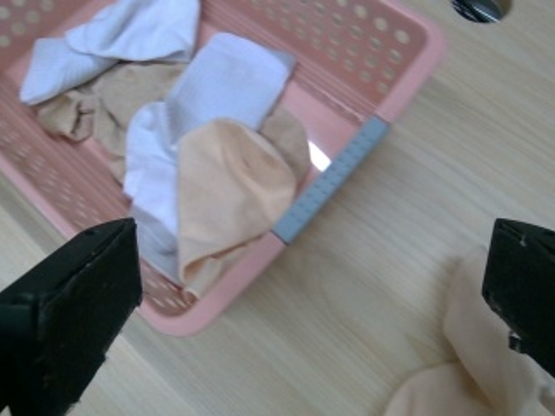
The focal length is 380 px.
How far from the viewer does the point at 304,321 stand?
24.1cm

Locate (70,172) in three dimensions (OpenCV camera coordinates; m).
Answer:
(-0.153, -0.026, 0.278)

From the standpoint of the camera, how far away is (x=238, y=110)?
0.273m

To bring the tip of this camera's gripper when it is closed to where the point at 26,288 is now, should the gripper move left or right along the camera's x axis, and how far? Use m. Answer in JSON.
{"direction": "left", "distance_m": 0.049}

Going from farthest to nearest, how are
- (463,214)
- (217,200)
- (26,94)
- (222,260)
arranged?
(26,94) > (463,214) > (217,200) > (222,260)

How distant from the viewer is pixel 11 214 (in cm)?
27.5

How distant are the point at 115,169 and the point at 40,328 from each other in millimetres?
231

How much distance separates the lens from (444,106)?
282 millimetres

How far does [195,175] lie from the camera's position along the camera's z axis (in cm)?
24.0

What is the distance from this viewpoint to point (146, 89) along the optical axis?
0.903 feet

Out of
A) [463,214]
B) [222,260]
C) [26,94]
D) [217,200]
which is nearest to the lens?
[222,260]

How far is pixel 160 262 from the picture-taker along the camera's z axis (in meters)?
0.243

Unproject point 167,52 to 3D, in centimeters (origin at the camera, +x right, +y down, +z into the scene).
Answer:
(-8.3, -11.7, 28.4)

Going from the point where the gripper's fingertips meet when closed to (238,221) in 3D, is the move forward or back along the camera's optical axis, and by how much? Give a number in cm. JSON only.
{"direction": "forward", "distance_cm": 11.3}

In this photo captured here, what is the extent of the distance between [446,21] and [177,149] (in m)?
0.240

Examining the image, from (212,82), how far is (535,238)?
245 mm

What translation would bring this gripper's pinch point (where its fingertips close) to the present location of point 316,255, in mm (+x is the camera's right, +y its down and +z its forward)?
(17, 26, 141)

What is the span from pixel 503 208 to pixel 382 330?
0.390ft

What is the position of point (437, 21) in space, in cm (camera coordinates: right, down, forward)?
(13.1, -15.2, 30.5)

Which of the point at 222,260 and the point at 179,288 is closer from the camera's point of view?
the point at 222,260

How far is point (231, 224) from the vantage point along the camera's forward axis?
224 mm

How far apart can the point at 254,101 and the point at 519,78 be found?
0.204 metres

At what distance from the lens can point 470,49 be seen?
29.6 centimetres

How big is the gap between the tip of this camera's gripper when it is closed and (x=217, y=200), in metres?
0.128

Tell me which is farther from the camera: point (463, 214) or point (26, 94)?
point (26, 94)

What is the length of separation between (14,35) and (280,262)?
27.8 cm
